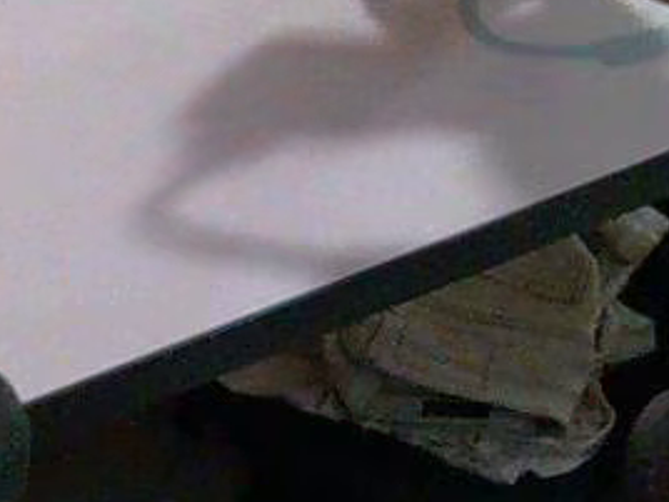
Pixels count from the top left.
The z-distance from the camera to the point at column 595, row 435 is 32.9 in.
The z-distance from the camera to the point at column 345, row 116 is 11.4 in.
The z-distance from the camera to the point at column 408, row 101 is 11.5 in.
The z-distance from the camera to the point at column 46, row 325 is 9.2 in.
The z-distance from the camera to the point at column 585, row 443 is 32.7 in.
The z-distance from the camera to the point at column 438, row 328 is 33.6 in.
